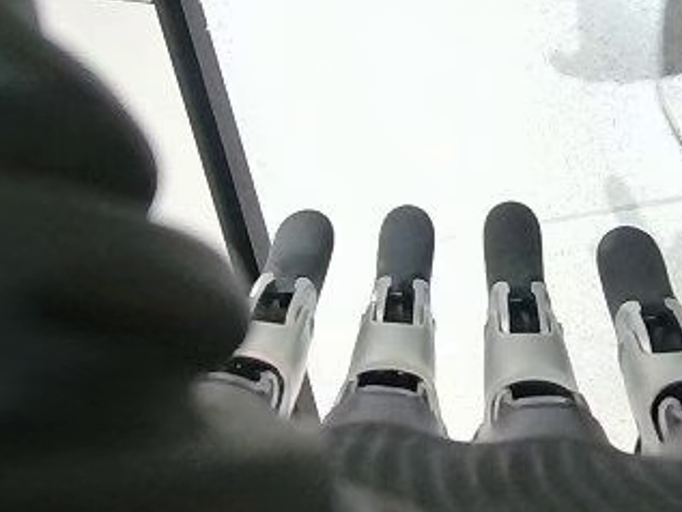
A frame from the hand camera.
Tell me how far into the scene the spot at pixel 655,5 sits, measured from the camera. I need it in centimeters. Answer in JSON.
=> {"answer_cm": 54.9}
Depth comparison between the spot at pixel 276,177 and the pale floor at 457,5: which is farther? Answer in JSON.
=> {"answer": "spot at pixel 276,177"}
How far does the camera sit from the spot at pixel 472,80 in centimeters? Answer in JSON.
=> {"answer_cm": 61.4}
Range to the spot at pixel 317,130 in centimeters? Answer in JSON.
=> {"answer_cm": 67.8}
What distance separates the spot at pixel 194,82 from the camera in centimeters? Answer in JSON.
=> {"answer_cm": 65.2}
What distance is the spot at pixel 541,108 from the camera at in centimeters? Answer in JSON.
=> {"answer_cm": 59.6}
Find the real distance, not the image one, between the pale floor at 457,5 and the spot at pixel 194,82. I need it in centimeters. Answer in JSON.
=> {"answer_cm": 27.1}
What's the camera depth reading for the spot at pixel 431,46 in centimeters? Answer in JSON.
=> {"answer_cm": 62.2}
